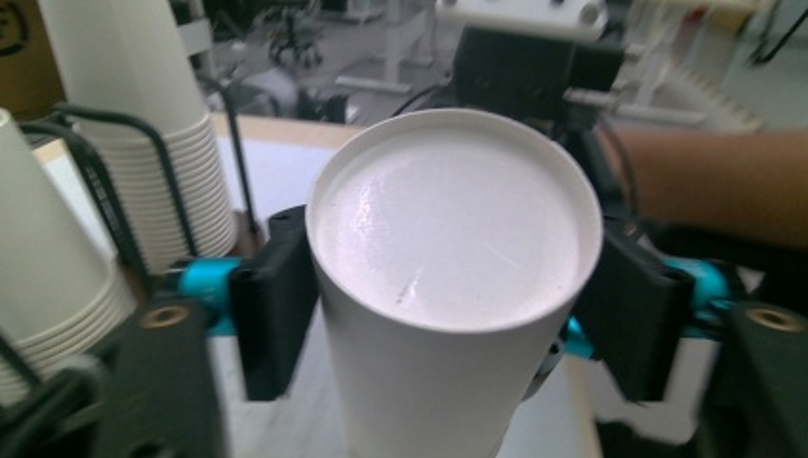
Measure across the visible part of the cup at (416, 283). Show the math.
Real size ≈ 5.0 cm
Opposite edges: (319, 283), (584, 283)
Apparent size = 584 − 319 = 265 px
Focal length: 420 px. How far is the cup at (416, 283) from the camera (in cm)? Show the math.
Depth = focal length × real size / apparent size = 420 × 5.0 / 265 = 7.9 cm
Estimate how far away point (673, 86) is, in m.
2.87
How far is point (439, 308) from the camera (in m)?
0.08
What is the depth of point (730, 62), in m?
3.08
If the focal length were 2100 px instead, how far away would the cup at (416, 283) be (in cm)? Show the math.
Depth = focal length × real size / apparent size = 2100 × 5.0 / 265 = 39.6 cm
